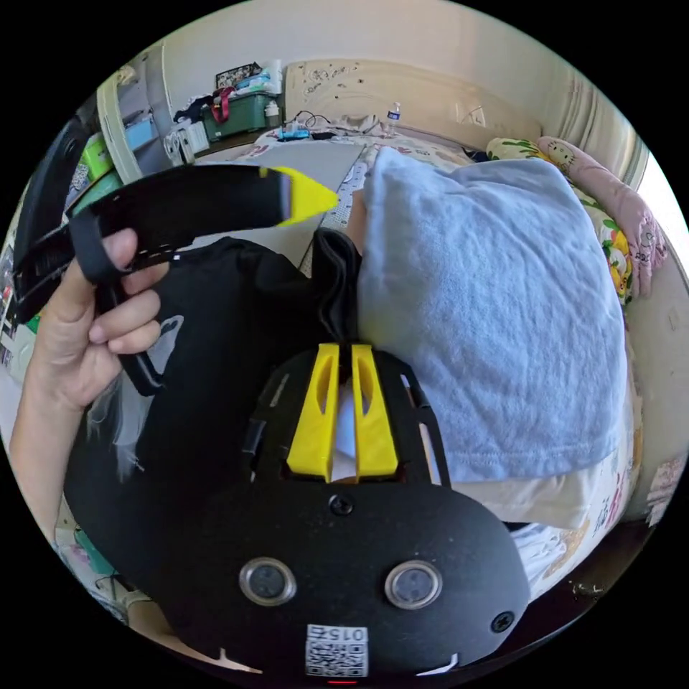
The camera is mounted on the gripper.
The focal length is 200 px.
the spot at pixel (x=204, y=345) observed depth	34.0 centimetres
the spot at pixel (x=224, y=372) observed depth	32.3 centimetres
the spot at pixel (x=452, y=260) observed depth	19.1 centimetres
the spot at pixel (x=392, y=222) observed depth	22.6 centimetres
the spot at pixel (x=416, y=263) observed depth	20.1 centimetres
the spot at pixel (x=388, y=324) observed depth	20.7 centimetres
